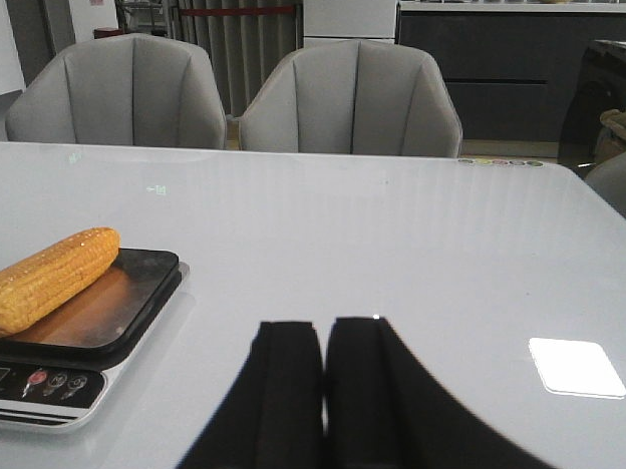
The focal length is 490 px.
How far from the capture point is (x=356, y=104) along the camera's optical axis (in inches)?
44.01

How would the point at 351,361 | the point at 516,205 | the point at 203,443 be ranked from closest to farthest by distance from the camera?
1. the point at 203,443
2. the point at 351,361
3. the point at 516,205

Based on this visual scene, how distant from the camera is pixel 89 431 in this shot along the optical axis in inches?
12.96

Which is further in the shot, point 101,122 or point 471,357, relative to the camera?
point 101,122

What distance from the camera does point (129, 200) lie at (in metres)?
0.678

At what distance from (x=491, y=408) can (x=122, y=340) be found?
265mm

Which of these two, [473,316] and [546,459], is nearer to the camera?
[546,459]

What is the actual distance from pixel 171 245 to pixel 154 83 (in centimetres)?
70.9

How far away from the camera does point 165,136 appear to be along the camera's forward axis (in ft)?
3.781

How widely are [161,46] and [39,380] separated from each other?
979 millimetres

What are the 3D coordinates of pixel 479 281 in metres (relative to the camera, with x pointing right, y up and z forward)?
(0.166, -0.046, 0.497)

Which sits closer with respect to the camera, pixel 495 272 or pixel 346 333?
pixel 346 333

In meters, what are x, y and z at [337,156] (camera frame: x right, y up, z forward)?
(0.042, 0.134, 0.849)

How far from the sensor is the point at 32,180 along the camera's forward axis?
0.745 meters

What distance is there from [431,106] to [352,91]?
0.200m

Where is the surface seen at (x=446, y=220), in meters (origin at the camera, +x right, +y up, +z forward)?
(0.168, 0.017, 0.620)

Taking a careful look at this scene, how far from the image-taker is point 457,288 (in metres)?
0.485

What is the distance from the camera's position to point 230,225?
60.7 centimetres

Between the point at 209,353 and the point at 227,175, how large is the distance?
0.419 metres

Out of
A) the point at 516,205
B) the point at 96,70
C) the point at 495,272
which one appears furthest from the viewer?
the point at 96,70

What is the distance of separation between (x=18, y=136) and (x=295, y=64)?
621mm

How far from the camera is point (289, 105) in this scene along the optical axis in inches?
43.32

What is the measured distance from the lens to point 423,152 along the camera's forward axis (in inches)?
40.43
